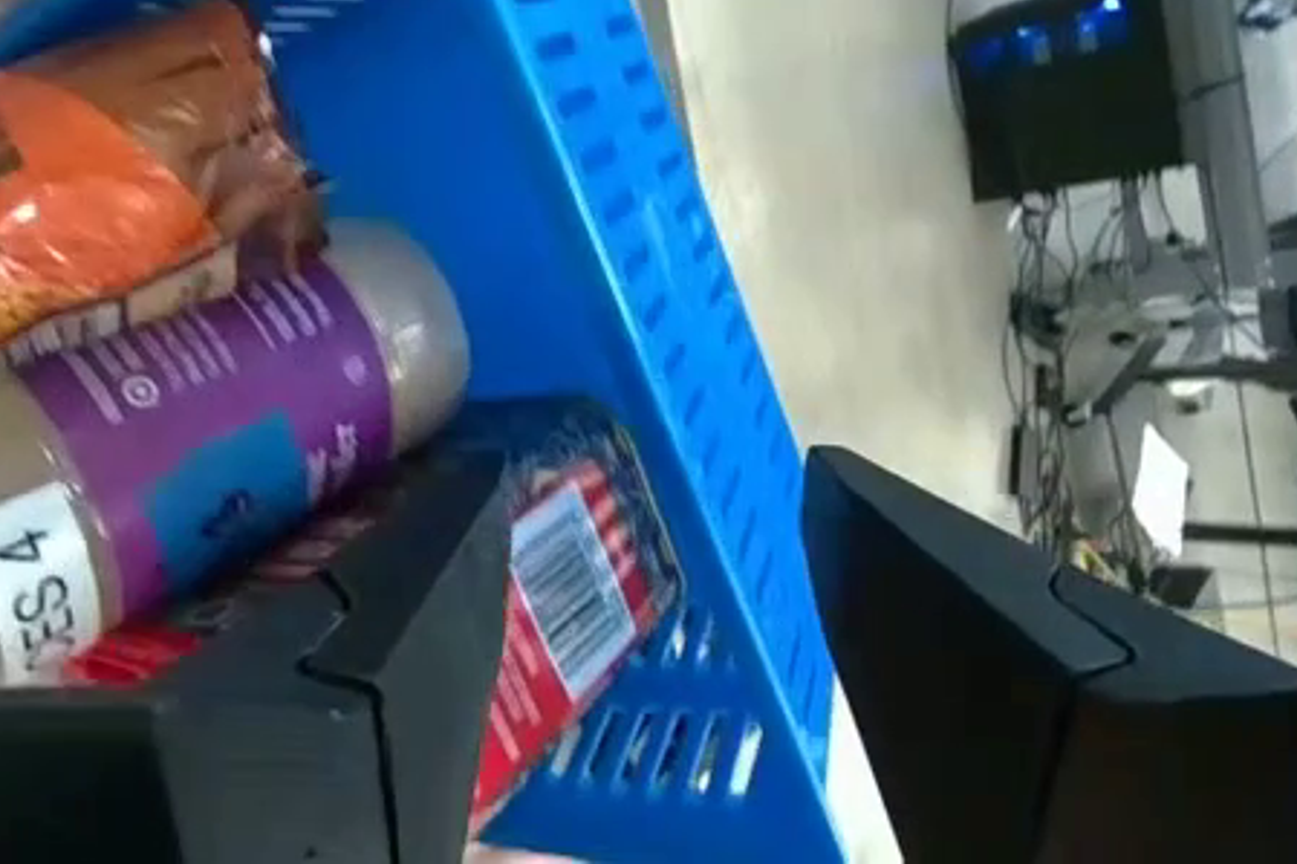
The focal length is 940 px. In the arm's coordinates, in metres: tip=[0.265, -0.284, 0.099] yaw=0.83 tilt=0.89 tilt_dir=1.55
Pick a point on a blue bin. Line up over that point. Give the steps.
Blue bin: at (596, 258)
Where the gripper would land: (416, 499)
Error right in the image ≈ -0.010 m, after correcting for the viewing angle (in raw pixels, the point is right of the landing spot)
Error up in the image ≈ 0.027 m
Image right, in the arm's axes = (cos(yaw), sin(yaw)) = (cos(0.83), sin(0.83)) = (0.675, 0.738)
Image up, in the arm's axes = (-sin(yaw), cos(yaw)) = (-0.738, 0.675)
Move = error right × image right + error up × image up = -0.010 × (0.675, 0.738) + 0.027 × (-0.738, 0.675) = (-0.027, 0.011) m
Goal = tip + move = (0.265, -0.284) + (-0.027, 0.011) = (0.238, -0.273) m
Distance to move = √((-0.027)² + 0.011²) = 0.029 m
Lined up already (within 0.02 m)? 0.029 ≥ 0.02, so no
